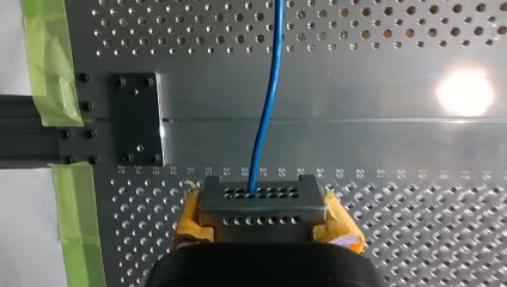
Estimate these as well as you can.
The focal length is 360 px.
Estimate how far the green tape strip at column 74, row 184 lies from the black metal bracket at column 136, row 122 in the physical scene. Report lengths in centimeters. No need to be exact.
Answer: Approx. 11 cm
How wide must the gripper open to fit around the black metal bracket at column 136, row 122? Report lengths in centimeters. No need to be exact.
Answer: Approx. 5 cm
